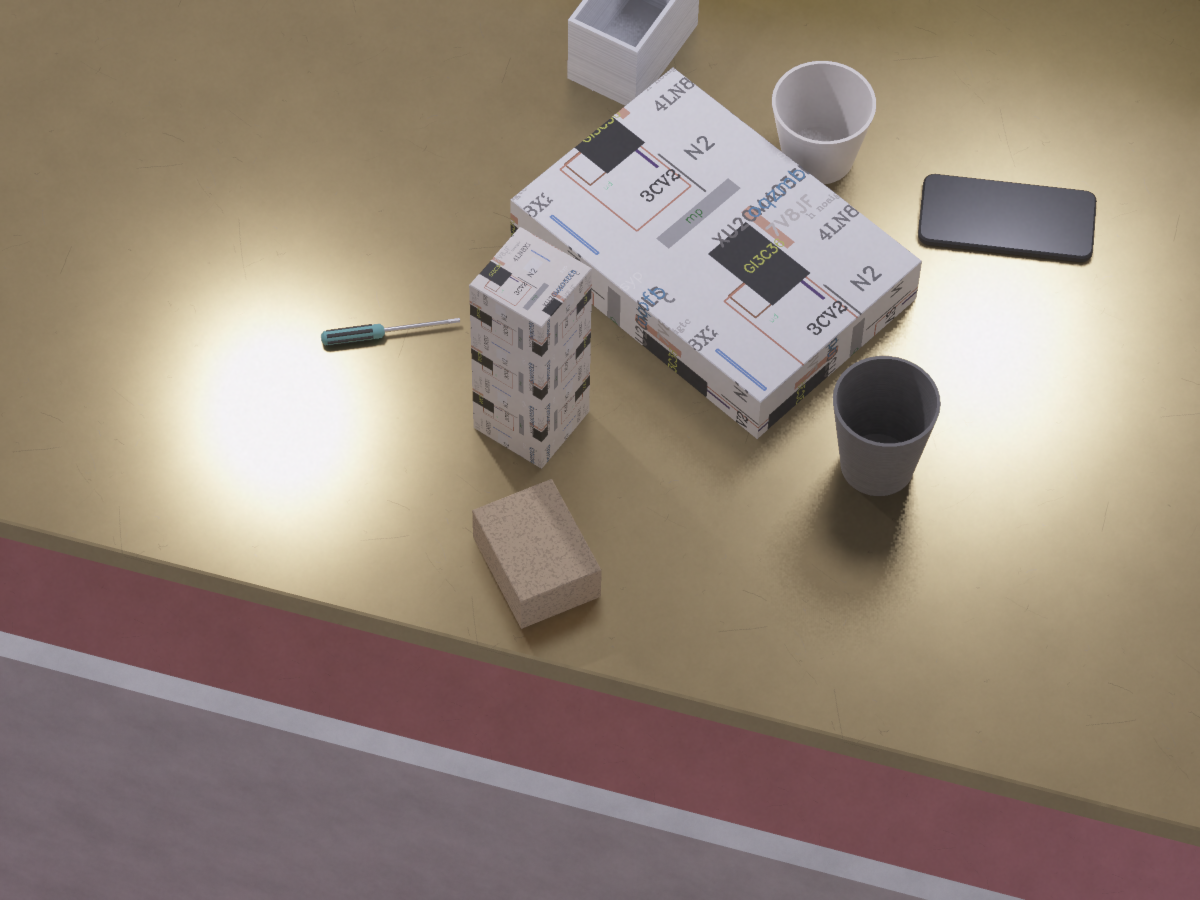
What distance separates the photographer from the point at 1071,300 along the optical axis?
10.295ft

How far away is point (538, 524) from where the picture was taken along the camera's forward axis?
2962 mm

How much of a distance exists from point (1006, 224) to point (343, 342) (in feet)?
1.906

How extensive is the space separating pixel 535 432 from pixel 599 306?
6.70 inches

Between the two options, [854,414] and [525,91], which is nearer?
[854,414]

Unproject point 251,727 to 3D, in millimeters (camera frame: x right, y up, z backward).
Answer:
(-262, -209, -2763)

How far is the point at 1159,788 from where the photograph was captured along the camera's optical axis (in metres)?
2.894

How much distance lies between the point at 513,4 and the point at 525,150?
0.163 metres

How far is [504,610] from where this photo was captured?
297.1 centimetres

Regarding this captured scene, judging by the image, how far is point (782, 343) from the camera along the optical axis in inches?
119.76

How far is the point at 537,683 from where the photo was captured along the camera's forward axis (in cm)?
396.9

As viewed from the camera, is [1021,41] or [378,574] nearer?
[378,574]

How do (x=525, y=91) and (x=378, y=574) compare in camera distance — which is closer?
(x=378, y=574)

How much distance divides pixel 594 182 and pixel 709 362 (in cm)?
20.4

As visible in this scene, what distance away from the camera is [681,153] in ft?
10.313

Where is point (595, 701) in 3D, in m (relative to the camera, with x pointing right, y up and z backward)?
(-0.005, -0.271, -3.959)

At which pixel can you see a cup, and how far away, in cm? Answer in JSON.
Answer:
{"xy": [823, 117], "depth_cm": 321.8}

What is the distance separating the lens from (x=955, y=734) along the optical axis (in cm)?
291.6
